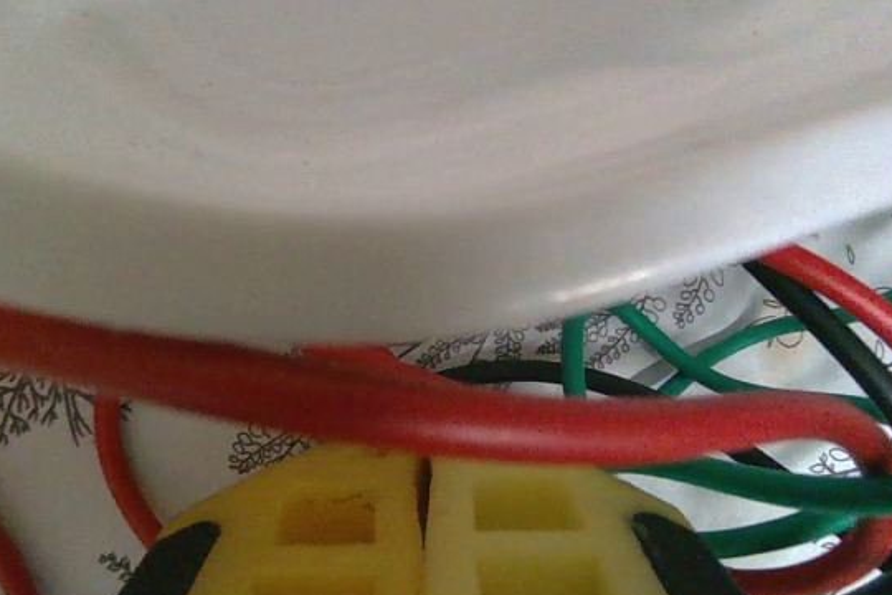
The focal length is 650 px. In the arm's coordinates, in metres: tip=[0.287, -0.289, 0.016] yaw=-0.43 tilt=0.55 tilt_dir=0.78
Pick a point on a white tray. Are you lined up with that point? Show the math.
White tray: at (375, 144)
Going straight down, the gripper lands at: (420, 441)
Error right in the image ≈ -0.007 m
Error up in the image ≈ 0.044 m
Image right, in the arm's axes = (cos(yaw), sin(yaw)) = (cos(-0.43), sin(-0.43)) = (0.909, -0.417)
Image up, in the arm's axes = (-sin(yaw), cos(yaw)) = (0.417, 0.909)
Move = error right × image right + error up × image up = -0.007 × (0.909, -0.417) + 0.044 × (0.417, 0.909) = (0.012, 0.043) m
New position = tip + move = (0.287, -0.289) + (0.012, 0.043) = (0.299, -0.246) m
Distance to move = √(0.012² + 0.043²) = 0.045 m
Lined up (within 0.02 m)? 0.045 ≥ 0.02, so no
